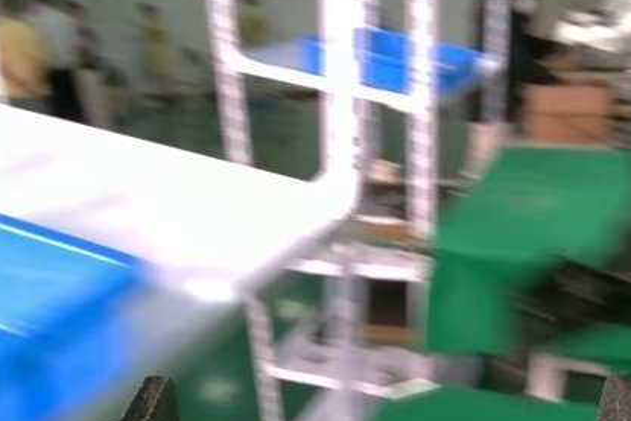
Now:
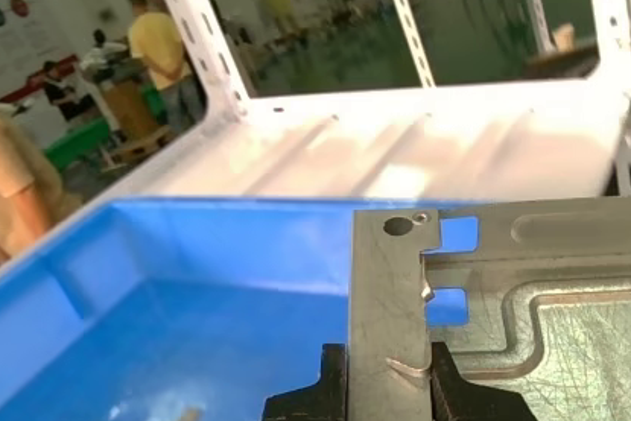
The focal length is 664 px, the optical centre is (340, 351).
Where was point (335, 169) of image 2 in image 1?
[42, 191]
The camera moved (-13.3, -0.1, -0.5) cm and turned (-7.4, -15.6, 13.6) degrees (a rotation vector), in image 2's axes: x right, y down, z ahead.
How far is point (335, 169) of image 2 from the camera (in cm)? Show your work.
Same point in image 1: (42, 191)
Lens distortion: small
Corrected for the turn = (42, 191) rotated by (7.4, 15.6, -13.6) degrees = (196, 167)
Disparity in x = 196 - 335 = -139 px
Pixels from centre = 196 - 340 = -144 px
Depth = (focal length * move right - pixels from centre * move ahead) / disparity = (664 * (-13.3) - (-144) * (-0.5)) / (-139) = (-8831.2 - 72) / (-139) = -8903.2 / (-139) = 64.1 cm
